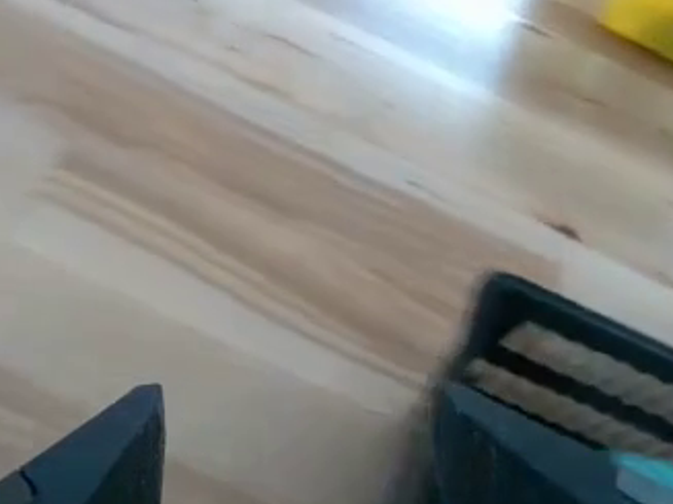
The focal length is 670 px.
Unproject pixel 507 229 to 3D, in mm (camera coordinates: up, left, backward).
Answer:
(7, -59, -249)

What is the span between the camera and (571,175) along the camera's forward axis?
0.27 m

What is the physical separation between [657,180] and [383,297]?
13.1 centimetres

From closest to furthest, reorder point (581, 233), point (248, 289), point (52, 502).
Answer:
point (52, 502), point (248, 289), point (581, 233)

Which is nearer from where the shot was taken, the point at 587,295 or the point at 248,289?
the point at 248,289

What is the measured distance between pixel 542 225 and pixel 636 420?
81 mm

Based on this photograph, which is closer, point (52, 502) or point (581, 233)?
point (52, 502)

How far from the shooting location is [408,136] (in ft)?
0.83

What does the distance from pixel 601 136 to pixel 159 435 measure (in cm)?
24.0

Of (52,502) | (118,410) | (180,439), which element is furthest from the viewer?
(180,439)

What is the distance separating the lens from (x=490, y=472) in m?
0.09

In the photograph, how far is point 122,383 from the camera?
0.609 feet

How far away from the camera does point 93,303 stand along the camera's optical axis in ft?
0.63

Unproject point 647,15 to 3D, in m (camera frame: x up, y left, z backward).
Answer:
(0.092, -0.119, -0.285)

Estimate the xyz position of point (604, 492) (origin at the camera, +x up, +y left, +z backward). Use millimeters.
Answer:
(-25, -27, -71)

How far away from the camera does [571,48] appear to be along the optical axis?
29.7cm

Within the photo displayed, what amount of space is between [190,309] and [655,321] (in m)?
0.17

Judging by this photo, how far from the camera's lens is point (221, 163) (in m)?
0.22

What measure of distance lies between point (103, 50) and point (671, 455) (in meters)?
0.22

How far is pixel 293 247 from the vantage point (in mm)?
220

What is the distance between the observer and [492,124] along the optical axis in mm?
268

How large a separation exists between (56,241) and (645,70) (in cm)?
25.0

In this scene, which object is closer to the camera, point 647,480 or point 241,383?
point 647,480
